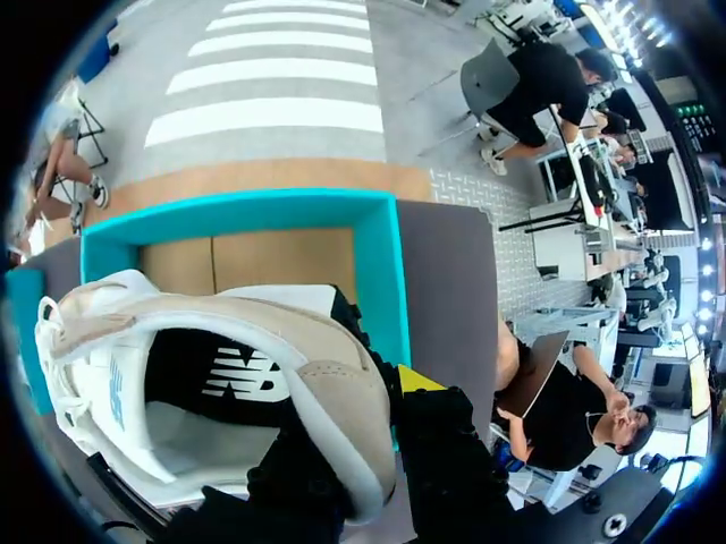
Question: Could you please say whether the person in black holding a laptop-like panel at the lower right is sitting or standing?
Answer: Sitting

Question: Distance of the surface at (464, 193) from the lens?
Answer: 1447 mm

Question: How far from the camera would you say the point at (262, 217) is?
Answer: 238 mm

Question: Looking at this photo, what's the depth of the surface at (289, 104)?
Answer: 1003 mm

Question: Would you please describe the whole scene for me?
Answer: A gripper is holding a beige and white shoe close to the camera, next to a turquoise-edged box on a dark surface. Around it is a busy indoor workspace with several people seated, desks and equipment, and white stripes painted on the grey floor. The view is wide and rotated, so the people appear sideways.

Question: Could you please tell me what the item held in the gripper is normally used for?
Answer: Wearing on the foot

